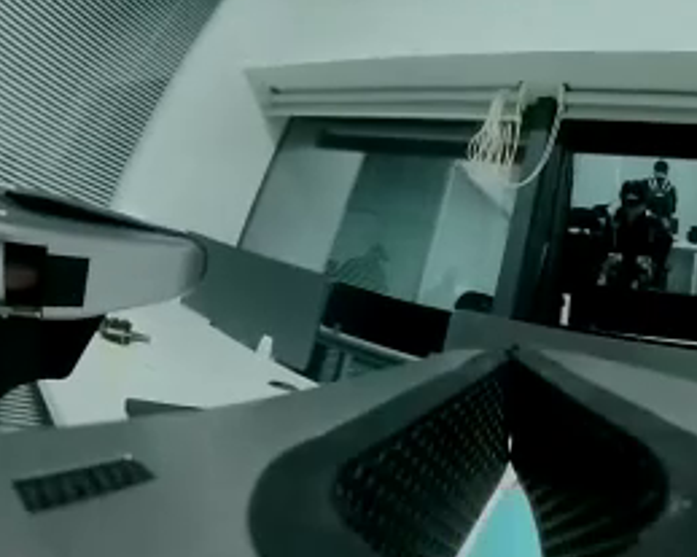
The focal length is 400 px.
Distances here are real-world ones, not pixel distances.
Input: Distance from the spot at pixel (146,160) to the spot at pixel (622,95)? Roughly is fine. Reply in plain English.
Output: The actual distance between the spot at pixel (622,95) and the spot at pixel (146,160) is close to 182 centimeters.
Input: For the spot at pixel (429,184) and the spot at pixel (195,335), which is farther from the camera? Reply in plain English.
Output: In terms of distance to the camera, between the spot at pixel (429,184) and the spot at pixel (195,335) the larger belongs to the spot at pixel (429,184).
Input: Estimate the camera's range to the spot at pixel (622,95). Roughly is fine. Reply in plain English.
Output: Relative to the camera, the spot at pixel (622,95) sits at a depth of 92 centimeters.
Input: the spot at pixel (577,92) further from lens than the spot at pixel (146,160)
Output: no
